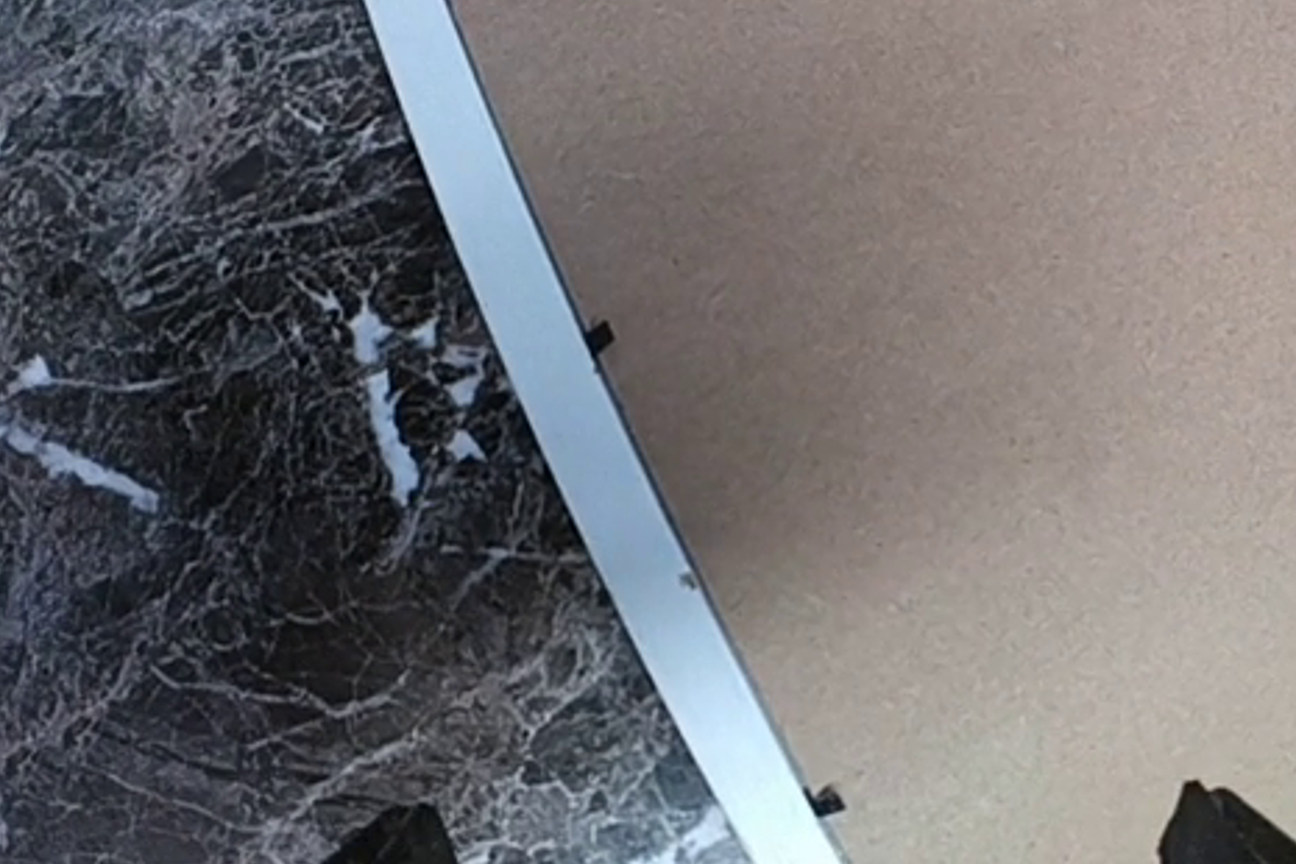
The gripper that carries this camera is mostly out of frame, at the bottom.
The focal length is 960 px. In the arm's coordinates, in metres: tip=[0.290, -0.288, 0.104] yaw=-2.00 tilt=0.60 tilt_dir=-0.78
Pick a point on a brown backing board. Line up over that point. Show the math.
Brown backing board: at (1010, 85)
Spot straight below the gripper: (711, 705)
Offset right in the picture ≈ 0.065 m
Offset up in the picture ≈ 0.127 m
Picture right, in the arm's axes = (cos(yaw), sin(yaw)) = (cos(-2.00), sin(-2.00)) = (-0.416, -0.909)
Picture up, in the arm's axes = (-sin(yaw), cos(yaw)) = (0.909, -0.416)
Move = offset right × picture right + offset up × picture up = 0.065 × (-0.416, -0.909) + 0.127 × (0.909, -0.416) = (0.088, -0.112) m
New position = tip + move = (0.290, -0.288) + (0.088, -0.112) = (0.378, -0.400) m
Length of the move = √(0.088² + (-0.112)²) = 0.142 m
Already lined up (within 0.02 m)? 0.142 ≥ 0.02, so no
